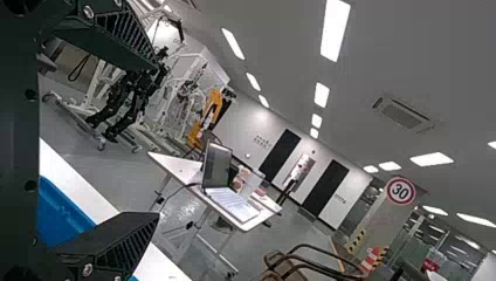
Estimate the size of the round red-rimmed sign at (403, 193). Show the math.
Real size ≈ 48.1 cm
Opposite edges: (390, 180), (411, 201)
Size in the image = √((411 − 390)² + (201 − 180)²) = 30 px
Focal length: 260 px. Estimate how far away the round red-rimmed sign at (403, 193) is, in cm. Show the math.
Depth = focal length × real size / size in the image = 260 × 48.1 / 30 = 416.9 cm
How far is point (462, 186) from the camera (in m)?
5.056
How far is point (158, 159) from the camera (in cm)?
120.6
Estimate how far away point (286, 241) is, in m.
4.304
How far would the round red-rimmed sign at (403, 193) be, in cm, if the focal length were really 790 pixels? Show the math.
Depth = focal length × real size / size in the image = 790 × 48.1 / 30 = 1266.6 cm
